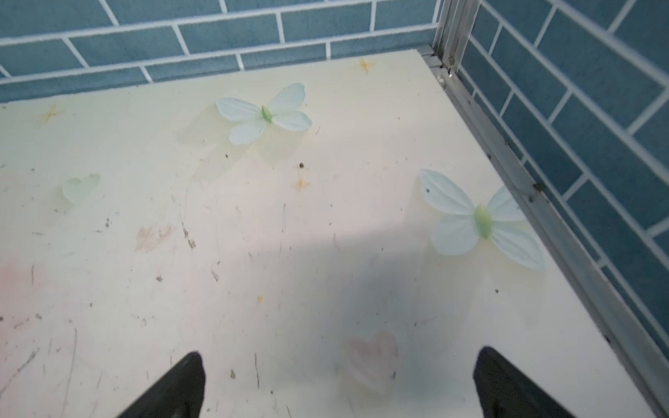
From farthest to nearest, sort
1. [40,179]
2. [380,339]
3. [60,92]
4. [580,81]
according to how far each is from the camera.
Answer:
[60,92] → [40,179] → [580,81] → [380,339]

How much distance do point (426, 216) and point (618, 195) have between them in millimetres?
161

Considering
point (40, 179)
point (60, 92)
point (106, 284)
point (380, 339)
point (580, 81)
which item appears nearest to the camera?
point (380, 339)

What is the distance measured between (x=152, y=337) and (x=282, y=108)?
0.240 m

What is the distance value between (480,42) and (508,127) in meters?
0.114

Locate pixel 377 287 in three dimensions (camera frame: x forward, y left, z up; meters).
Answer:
(0.205, -0.032, -0.054)

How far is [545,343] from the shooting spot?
0.182m

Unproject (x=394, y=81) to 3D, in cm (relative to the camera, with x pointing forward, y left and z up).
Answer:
(34.0, -7.5, 14.7)

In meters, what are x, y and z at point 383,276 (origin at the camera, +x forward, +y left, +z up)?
(0.209, -0.037, -0.048)

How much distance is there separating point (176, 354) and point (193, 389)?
0.393 ft

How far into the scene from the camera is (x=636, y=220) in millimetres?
220

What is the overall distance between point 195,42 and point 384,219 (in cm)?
33.3

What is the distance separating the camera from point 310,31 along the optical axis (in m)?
0.371

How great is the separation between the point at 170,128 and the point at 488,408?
346 mm

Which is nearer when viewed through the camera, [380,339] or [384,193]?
[380,339]

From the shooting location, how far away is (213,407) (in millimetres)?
167

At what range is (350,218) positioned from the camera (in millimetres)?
238

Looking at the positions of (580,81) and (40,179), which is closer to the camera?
(580,81)

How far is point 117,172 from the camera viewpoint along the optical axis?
0.271 meters

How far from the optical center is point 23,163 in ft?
0.919

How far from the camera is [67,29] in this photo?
12.80 inches

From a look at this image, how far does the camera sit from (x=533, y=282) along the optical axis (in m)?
0.204

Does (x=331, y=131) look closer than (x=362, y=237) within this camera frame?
No
